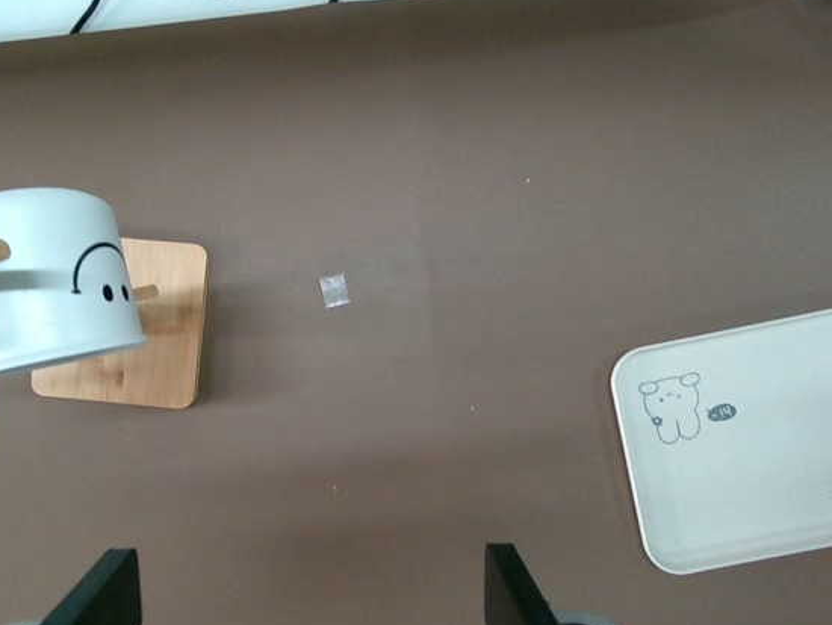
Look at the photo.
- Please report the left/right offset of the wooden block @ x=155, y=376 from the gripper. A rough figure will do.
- Left: 183 millimeters
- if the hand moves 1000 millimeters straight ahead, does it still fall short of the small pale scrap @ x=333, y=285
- Nope
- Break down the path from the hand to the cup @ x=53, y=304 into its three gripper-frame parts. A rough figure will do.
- Left: 140 millimeters, up: 67 millimeters, forward: 134 millimeters
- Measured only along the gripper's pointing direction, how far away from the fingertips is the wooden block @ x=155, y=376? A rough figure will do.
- ~407 millimeters
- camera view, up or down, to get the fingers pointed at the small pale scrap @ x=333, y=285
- Up
